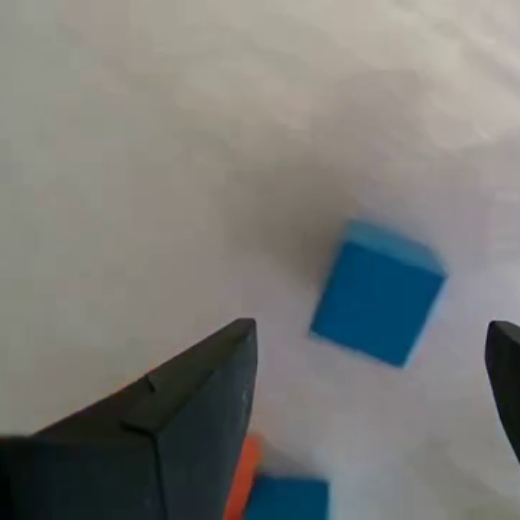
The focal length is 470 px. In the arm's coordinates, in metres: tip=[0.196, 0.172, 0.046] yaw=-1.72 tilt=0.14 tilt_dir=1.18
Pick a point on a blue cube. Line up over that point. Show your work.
Blue cube: at (376, 293)
Where the gripper would land: (380, 282)
Error right in the image ≈ -0.001 m
Error up in the image ≈ -0.003 m
Image right, in the arm's axes = (cos(yaw), sin(yaw)) = (cos(-1.72), sin(-1.72)) = (-0.149, -0.989)
Image up, in the arm's axes = (-sin(yaw), cos(yaw)) = (0.989, -0.149)
Move = error right × image right + error up × image up = -0.001 × (-0.149, -0.989) + (-0.003) × (0.989, -0.149) = (-0.003, 0.001) m
Target = tip + move = (0.196, 0.172) + (-0.003, 0.001) = (0.193, 0.173) m
Distance to move = √((-0.003)² + 0.001²) = 0.003 m
Already lined up (within 0.02 m)? 0.003 < 0.02, so yes
